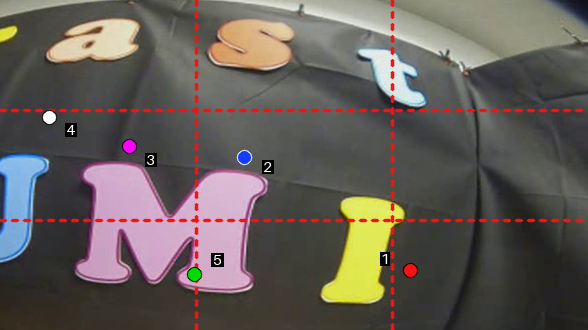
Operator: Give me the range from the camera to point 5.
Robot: 0.512 meters
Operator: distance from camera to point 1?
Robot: 0.655 meters
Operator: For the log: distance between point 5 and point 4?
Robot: 0.518 meters
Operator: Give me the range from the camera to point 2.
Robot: 0.577 meters
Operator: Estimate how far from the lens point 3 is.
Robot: 0.521 meters
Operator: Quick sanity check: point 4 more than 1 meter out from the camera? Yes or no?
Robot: no
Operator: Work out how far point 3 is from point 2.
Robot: 0.225 meters
